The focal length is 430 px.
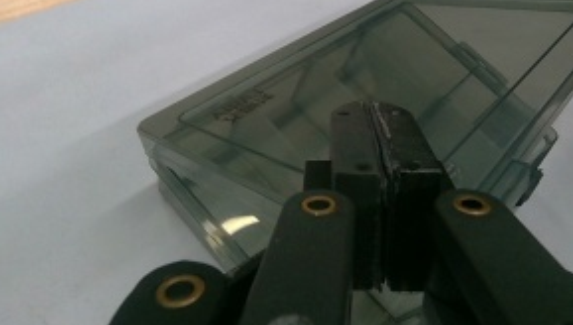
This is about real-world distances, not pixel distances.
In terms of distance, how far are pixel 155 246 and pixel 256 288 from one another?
16.2 cm

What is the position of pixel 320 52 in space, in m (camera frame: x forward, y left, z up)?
(0.245, -0.020, 0.064)

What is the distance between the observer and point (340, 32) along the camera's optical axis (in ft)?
0.83

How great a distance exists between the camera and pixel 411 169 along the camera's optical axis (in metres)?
0.08

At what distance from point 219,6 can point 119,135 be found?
11.8cm

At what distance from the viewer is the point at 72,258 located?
198 millimetres

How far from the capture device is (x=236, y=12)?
294mm

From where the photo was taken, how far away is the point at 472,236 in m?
0.06

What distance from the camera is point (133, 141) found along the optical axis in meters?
0.23

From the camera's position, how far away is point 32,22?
250 mm

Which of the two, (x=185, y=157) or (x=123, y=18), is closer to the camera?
(x=185, y=157)

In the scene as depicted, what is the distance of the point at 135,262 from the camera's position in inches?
7.99

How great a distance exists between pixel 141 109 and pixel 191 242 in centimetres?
8.0

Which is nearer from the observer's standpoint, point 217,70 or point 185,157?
point 185,157

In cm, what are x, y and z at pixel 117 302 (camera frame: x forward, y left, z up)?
(19.4, 7.1, -5.9)

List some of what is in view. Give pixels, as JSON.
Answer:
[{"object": "lid", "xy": [383, 60]}]

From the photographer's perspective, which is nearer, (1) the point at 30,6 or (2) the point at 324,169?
(2) the point at 324,169

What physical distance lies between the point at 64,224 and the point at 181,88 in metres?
0.10
